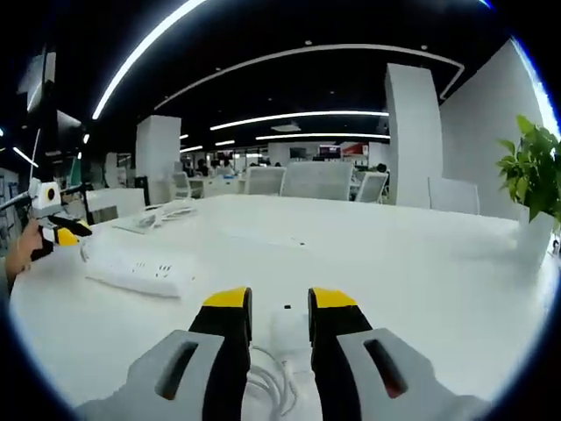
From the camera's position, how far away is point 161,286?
18.5 centimetres

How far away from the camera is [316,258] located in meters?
0.310

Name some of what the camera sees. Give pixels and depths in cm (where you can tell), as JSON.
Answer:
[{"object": "power strip", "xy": [140, 267], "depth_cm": 19.6}, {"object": "white charger", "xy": [287, 329], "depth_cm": 15.6}, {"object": "coiled cable", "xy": [267, 381]}]

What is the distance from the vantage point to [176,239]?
0.377 m

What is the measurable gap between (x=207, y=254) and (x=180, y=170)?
380.5cm

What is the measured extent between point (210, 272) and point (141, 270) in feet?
0.356

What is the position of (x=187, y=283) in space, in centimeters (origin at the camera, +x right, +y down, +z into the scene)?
(-13.0, 10.7, 22.1)

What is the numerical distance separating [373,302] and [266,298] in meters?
0.133

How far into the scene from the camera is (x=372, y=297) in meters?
0.192

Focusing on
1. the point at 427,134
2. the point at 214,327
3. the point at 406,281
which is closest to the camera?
the point at 214,327

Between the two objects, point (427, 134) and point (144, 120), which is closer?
point (427, 134)

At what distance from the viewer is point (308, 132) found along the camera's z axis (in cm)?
447.7

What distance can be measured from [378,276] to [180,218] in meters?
0.577

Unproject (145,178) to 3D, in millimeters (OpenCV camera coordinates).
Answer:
(-3273, -716, 3619)

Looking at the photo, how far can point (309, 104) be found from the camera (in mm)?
3933

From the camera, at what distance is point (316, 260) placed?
0.300 m

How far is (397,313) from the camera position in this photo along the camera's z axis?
15.5cm

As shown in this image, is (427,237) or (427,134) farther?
(427,134)
